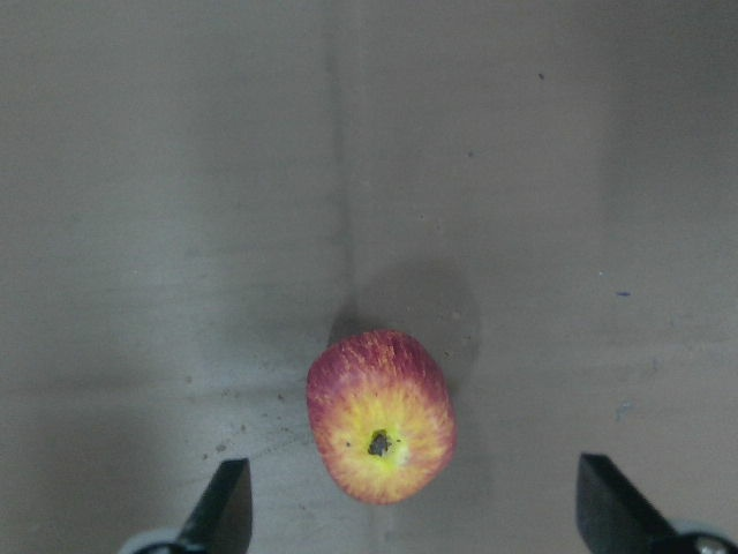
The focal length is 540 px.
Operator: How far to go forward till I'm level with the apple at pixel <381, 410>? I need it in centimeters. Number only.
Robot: 4.9
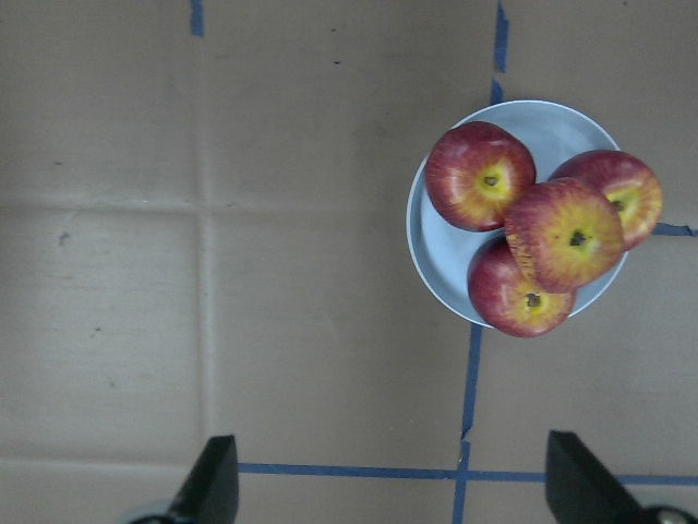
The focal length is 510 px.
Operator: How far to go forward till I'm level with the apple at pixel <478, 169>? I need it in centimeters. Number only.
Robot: 19.5
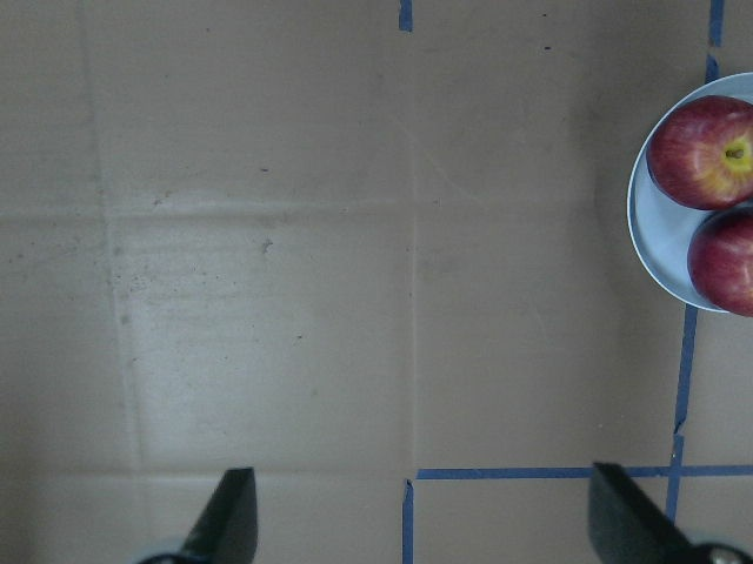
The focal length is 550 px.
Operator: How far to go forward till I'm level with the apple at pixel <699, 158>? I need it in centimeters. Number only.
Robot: 22.0
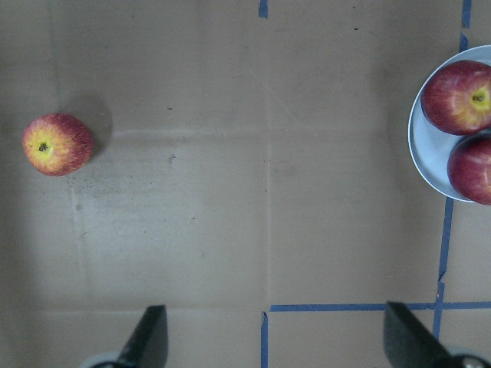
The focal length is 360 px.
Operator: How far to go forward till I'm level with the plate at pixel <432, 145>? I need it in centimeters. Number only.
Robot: 28.6
